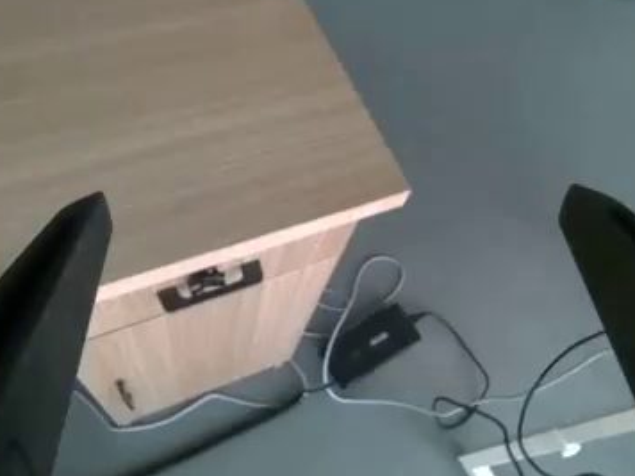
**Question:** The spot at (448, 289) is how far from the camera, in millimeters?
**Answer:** Somewhere near 1384mm.

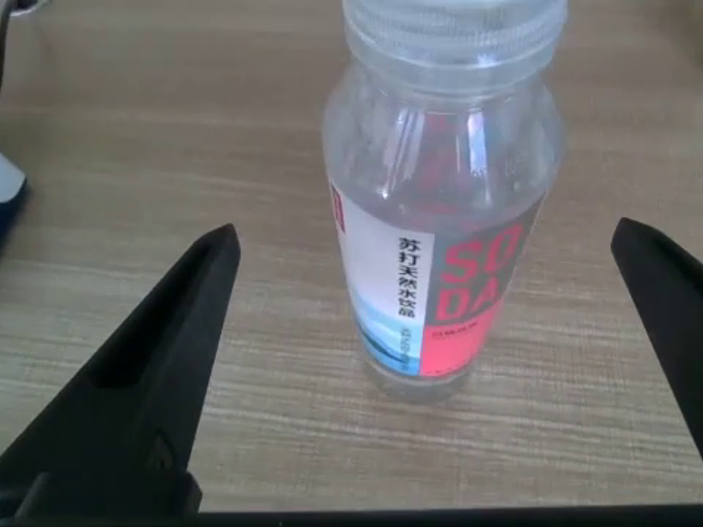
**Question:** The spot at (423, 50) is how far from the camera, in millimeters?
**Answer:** Somewhere near 78mm.

